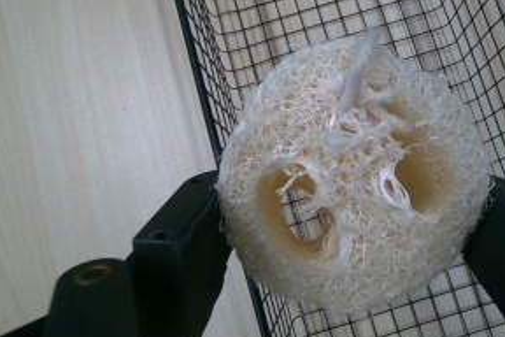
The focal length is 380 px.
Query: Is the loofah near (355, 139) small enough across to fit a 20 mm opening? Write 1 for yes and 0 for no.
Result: 0
